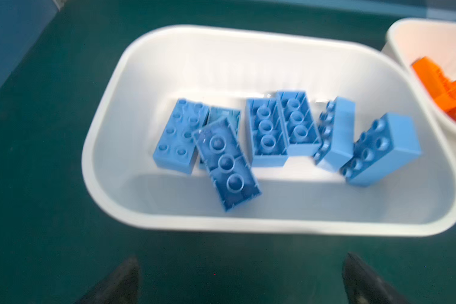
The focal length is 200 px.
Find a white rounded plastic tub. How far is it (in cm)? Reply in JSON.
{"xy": [217, 66], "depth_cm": 20.4}
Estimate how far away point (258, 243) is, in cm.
15.8
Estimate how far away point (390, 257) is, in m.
0.163
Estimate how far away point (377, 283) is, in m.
0.073
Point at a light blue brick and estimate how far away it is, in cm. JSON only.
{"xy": [333, 153], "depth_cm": 16.9}
